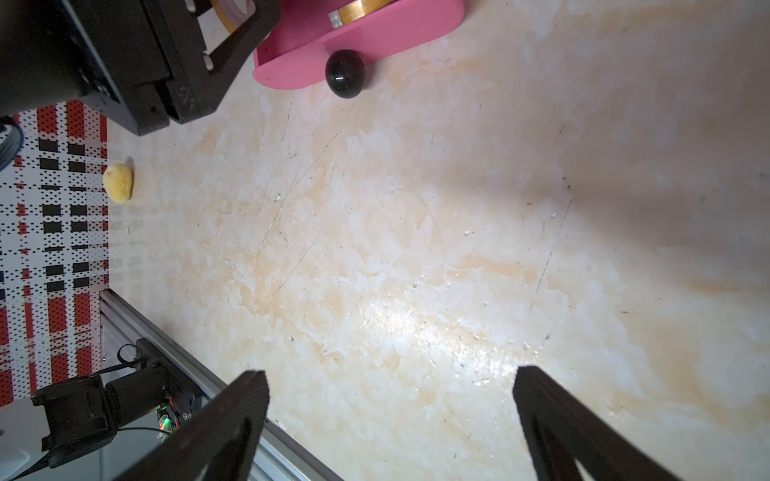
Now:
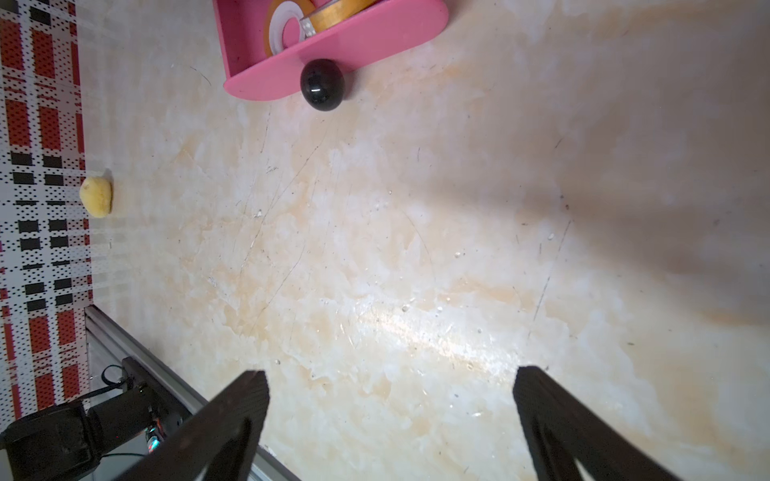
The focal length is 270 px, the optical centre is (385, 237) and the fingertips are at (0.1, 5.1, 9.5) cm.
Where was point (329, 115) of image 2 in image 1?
[349, 104]
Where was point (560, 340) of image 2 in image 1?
[560, 311]
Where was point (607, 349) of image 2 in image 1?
[603, 318]
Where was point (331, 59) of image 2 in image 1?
[355, 50]
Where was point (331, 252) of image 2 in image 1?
[347, 233]
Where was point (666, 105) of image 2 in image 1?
[661, 95]
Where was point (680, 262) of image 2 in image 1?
[672, 236]
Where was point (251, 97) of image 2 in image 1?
[277, 85]
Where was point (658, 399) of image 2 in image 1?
[649, 362]
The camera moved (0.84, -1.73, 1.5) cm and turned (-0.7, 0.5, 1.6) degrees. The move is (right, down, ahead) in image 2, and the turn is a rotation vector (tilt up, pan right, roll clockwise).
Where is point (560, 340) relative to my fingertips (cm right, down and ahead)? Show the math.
Same point in image 1: (560, 311)
Lens distortion: small
With the camera's turn undone = (560, 311) rotated by (0.7, -0.5, -1.6) degrees = (558, 302)
Shift in y = 302 - 340 = -38 px
Pixels from centre = 302 - 237 = 65 px
Depth = (focal length * move down - pixels from centre * move ahead) / shift = (270 * (-1.73) - 65 * 1.5) / (-38) = (-467.1 - 97.5) / (-38) = -564.6 / (-38) = 14.9 cm
Right of the camera ~ 9.7 cm
Down from the camera ~ 5.3 cm
From the fingertips = (right, down, depth) - fingertips = (9.7, 5.3, 14.9) - (0.1, 5.1, 9.5) = (9.6, 0.2, 5.4) cm
Between the fingers? no
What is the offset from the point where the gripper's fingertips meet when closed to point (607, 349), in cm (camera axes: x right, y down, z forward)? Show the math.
Same point in image 1: (603, 318)
Lens distortion: small
With the camera's turn undone = (603, 318) rotated by (0.7, -0.5, -1.6) degrees = (601, 308)
Shift in y = 308 - 349 = -41 px
Pixels from centre = 308 - 237 = 71 px
Depth = (focal length * move down - pixels from centre * move ahead) / shift = (270 * (-1.73) - 71 * 1.5) / (-41) = (-467.1 - 106.5) / (-41) = -573.6 / (-41) = 14.0 cm
Right of the camera ~ 11.5 cm
Down from the camera ~ 5.4 cm
From the fingertips = (right, down, depth) - fingertips = (11.5, 5.4, 14.0) - (0.1, 5.1, 9.5) = (11.4, 0.3, 4.5) cm
Between the fingers? no
